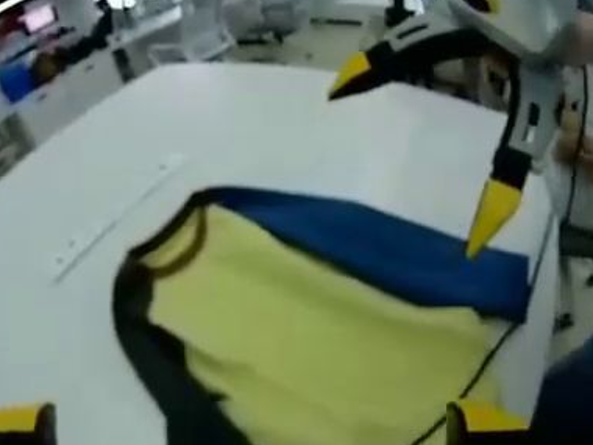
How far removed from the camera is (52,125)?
1.710 m

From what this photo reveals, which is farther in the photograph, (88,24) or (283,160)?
(88,24)

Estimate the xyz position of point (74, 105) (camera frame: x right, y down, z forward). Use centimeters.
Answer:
(-147.9, -87.6, 181.0)

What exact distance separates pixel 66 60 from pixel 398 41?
98.81 inches

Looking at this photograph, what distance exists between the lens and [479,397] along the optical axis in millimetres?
227

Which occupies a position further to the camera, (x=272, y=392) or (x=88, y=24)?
(x=88, y=24)

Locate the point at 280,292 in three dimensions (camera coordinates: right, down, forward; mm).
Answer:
(-16, 70, 324)

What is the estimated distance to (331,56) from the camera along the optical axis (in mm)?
3150

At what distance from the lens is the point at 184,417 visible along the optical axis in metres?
0.225

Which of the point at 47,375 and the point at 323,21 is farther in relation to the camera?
the point at 323,21

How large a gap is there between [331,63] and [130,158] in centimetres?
291.8

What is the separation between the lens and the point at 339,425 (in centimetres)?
22.3

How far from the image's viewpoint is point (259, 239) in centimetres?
36.3

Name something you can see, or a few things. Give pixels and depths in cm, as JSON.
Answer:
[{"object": "white worktop", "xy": [47, 370], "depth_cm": 27.3}]

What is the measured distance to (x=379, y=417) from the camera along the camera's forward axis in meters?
0.228

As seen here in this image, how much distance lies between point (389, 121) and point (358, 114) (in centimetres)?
6.0

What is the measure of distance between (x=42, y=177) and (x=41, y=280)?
0.362m

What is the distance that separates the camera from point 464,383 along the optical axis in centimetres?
24.0
